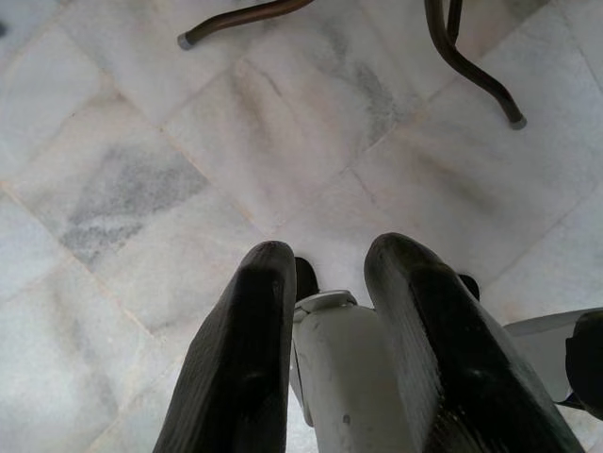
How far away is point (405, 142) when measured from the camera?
69.8cm

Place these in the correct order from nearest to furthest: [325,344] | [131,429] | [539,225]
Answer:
1. [325,344]
2. [131,429]
3. [539,225]

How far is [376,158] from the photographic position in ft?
2.27

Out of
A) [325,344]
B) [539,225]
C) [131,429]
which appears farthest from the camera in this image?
[539,225]

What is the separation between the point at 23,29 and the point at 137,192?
1.185 feet

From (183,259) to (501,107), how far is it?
25.52 inches

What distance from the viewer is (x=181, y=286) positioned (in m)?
0.65

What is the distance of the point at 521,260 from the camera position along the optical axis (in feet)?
2.28

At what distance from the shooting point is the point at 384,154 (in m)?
0.69

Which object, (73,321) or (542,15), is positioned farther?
(542,15)

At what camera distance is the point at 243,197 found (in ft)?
2.20

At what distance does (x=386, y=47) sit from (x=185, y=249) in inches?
20.55

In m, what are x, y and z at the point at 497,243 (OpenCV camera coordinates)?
(0.347, 0.030, 0.696)

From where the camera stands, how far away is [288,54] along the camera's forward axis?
70.0 centimetres

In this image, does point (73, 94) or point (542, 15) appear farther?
point (542, 15)

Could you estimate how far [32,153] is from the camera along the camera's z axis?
658 millimetres

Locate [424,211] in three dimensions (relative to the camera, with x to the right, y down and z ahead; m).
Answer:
(0.212, -0.027, 0.690)

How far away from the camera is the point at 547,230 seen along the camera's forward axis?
0.70 metres

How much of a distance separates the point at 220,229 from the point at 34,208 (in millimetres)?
320

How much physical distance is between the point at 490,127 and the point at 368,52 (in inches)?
10.53

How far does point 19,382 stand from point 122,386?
0.17 m

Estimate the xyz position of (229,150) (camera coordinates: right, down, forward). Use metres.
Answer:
(-0.137, -0.135, 0.676)
